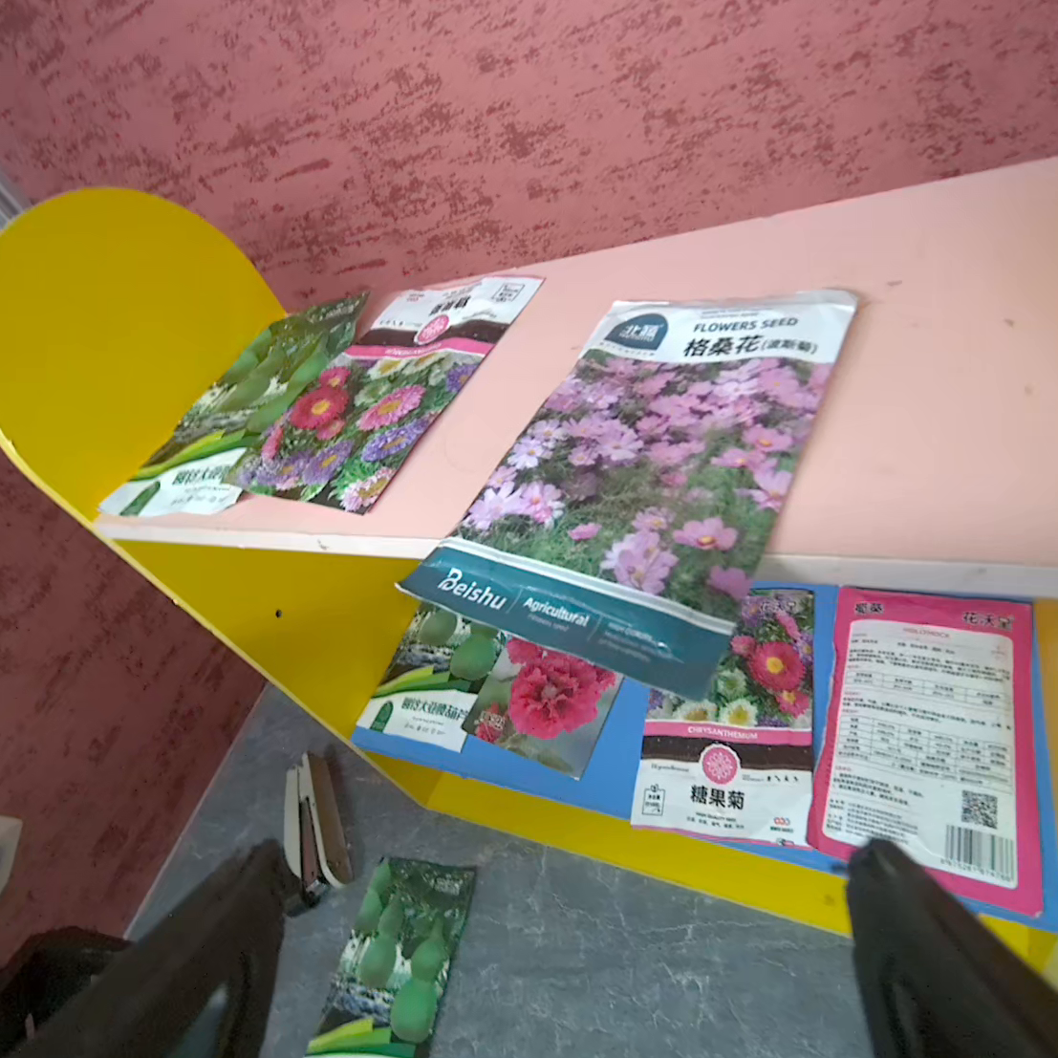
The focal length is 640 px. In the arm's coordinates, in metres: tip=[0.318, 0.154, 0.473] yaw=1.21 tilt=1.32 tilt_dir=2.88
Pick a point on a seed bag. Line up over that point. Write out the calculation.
Seed bag: at (600, 557)
Going straight down, the gripper lands at: (664, 989)
Offset right in the picture ≈ -0.004 m
Offset up in the picture ≈ 0.104 m
Picture right, in the arm's axes = (cos(yaw), sin(yaw)) = (cos(1.21), sin(1.21)) = (0.353, 0.936)
Picture up, in the arm's axes = (-sin(yaw), cos(yaw)) = (-0.936, 0.353)
Move = offset right * picture right + offset up * picture up = -0.004 * (0.353, 0.936) + 0.104 * (-0.936, 0.353) = (-0.099, 0.033) m
Goal = tip + move = (0.318, 0.154) + (-0.099, 0.033) = (0.219, 0.187) m
Distance to move = sqrt((-0.099)^2 + 0.033^2) = 0.104 m
Lined up before moving (within 0.02 m)? 0.104 >= 0.02, so no
